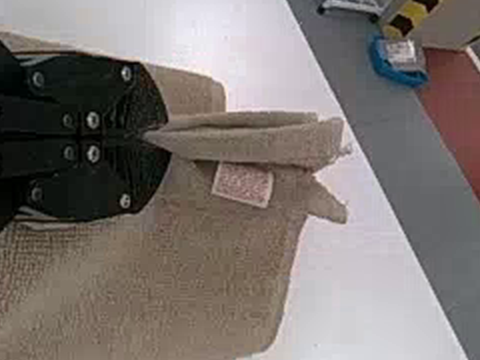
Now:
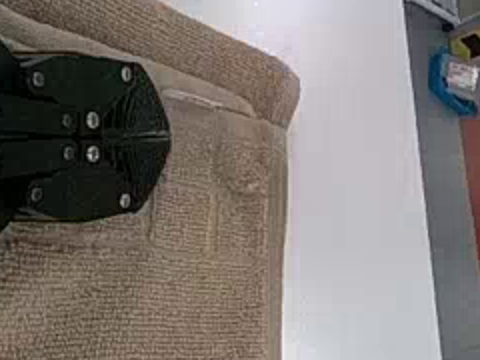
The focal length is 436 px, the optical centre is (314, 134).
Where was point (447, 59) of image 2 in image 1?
[381, 43]
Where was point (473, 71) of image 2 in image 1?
[408, 45]
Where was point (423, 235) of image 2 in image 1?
[341, 122]
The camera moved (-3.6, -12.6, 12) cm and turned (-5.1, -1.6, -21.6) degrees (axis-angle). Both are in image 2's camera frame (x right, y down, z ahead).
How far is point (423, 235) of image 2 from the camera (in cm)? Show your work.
Match in image 1: (341, 122)
Lens distortion: small
With the camera's turn undone = (341, 122) rotated by (5.1, 1.6, 21.6) degrees = (363, 97)
Disparity in y = 97 − 235 = -138 px
Pixels from centre = 97 − 134 = -37 px
Depth = (focal length × move down − pixels from centre × move ahead) / disparity = (436 × (-12.6) − (-37) × 12) / (-138) = (-5493.6 − (-444)) / (-138) = -5049.6 / (-138) = 36.6 cm
